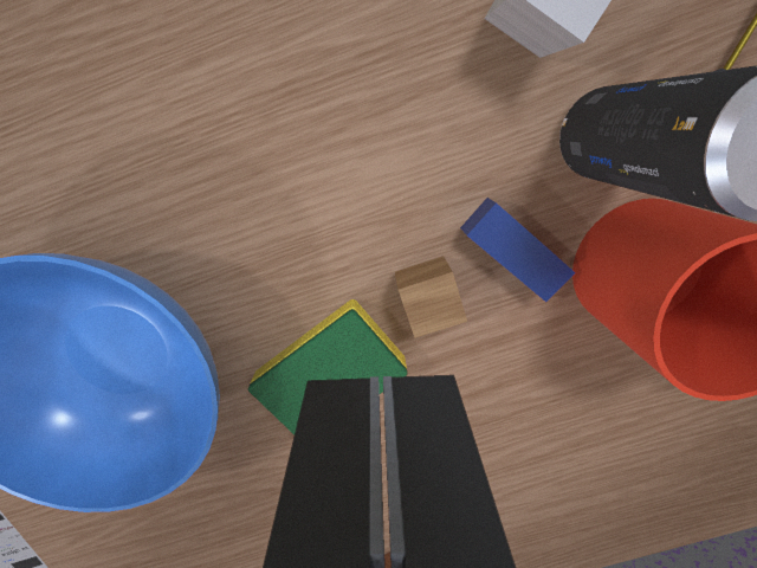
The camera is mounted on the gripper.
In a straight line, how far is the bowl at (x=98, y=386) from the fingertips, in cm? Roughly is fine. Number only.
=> 31
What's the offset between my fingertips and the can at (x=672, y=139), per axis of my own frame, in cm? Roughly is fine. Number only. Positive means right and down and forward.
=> 11, -5, 10
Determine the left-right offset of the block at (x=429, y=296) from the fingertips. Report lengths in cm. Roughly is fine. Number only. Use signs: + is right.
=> 3
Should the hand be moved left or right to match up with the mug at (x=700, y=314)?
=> right
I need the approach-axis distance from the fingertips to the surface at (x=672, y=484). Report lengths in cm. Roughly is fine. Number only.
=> 21
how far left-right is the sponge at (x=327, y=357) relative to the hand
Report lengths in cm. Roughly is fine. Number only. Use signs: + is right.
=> -3
